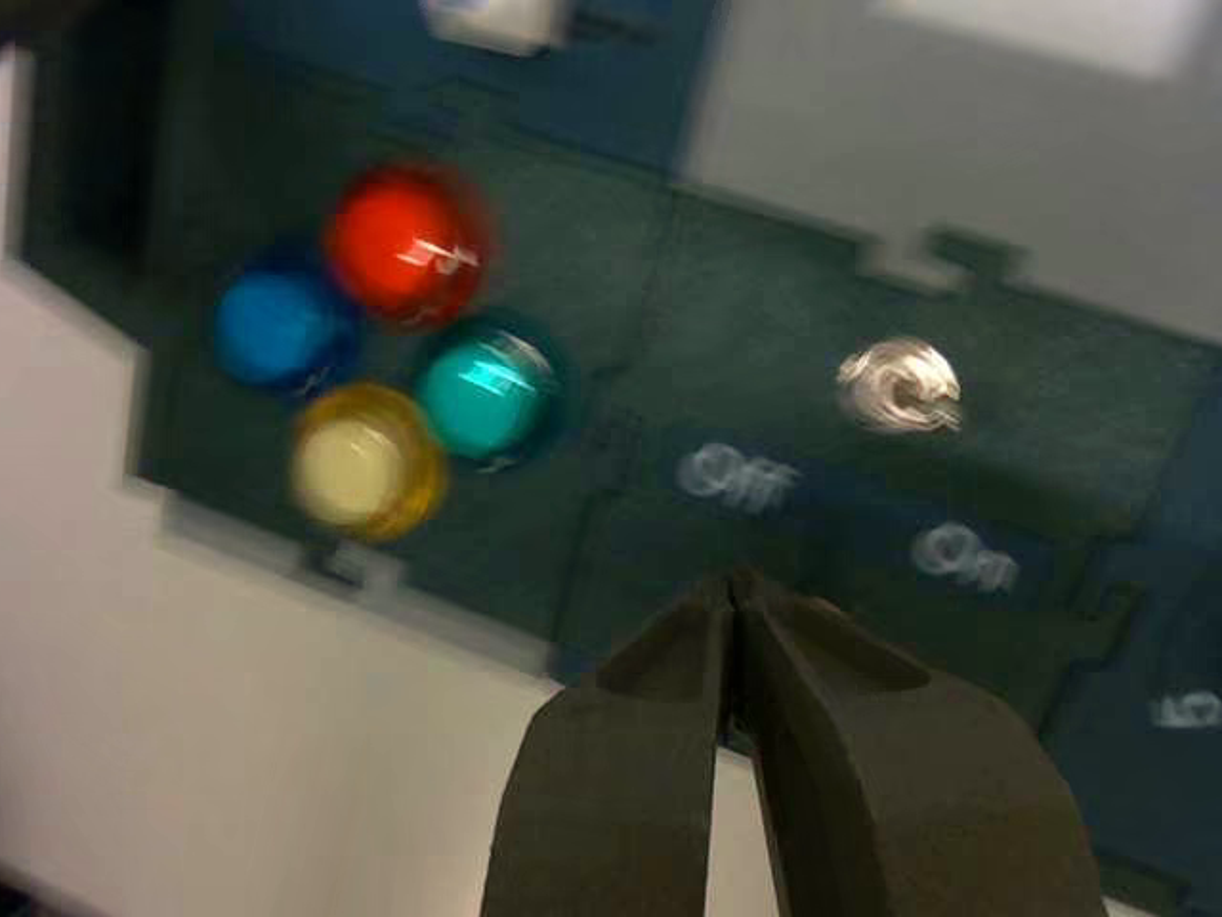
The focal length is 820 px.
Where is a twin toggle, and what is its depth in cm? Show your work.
Pixel: (900, 381)
Edge pixels: (840, 390), (958, 381)
Span in pixels = sqrt((958 - 840)^2 + (390 - 381)^2) = 118 px
Physical span: about 2.1 cm
Distance from the camera = focal length * physical span / span in pixels = 820 * 2.1 / 118 = 14.6 cm
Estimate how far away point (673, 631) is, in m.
0.106
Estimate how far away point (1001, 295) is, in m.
0.143
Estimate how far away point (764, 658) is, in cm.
10.9
